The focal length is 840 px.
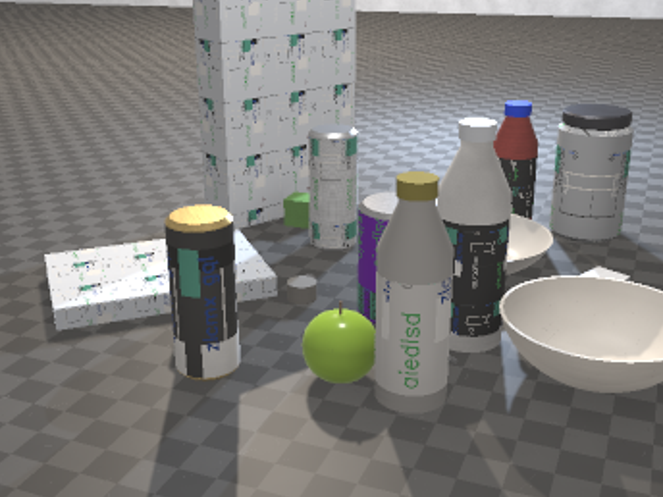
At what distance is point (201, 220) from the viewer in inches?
25.04

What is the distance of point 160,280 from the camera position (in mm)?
814

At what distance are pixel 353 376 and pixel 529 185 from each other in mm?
422

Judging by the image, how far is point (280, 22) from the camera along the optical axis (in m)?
0.962

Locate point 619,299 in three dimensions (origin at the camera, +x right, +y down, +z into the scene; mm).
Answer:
(248, 44, 738)

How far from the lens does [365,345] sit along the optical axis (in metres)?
0.650

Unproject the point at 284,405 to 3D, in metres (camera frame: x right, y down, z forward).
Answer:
(-0.036, 0.119, 0.644)

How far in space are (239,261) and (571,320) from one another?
327mm

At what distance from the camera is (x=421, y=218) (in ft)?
1.937

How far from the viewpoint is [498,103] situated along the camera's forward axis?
1.679 meters

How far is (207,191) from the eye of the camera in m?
1.023

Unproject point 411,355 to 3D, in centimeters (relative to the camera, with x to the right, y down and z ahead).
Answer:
(5.8, 7.7, 61.6)

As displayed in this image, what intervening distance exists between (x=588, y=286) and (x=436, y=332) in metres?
0.201

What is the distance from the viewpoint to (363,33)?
2706 mm

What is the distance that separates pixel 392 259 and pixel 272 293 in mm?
255

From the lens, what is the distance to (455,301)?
0.709 meters
